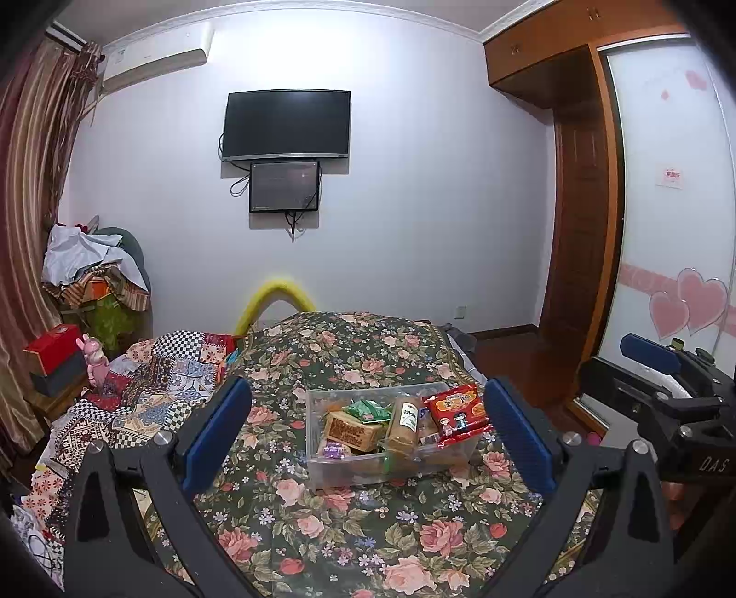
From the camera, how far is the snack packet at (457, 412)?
roughly 37.8 centimeters
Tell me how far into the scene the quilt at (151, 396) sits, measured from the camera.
roughly 67.4 centimeters
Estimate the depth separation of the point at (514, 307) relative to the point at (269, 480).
roughly 185.6 centimeters
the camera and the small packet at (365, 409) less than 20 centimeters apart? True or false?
false
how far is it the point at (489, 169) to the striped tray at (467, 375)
no striped tray visible
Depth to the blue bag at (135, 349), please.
no blue bag in view
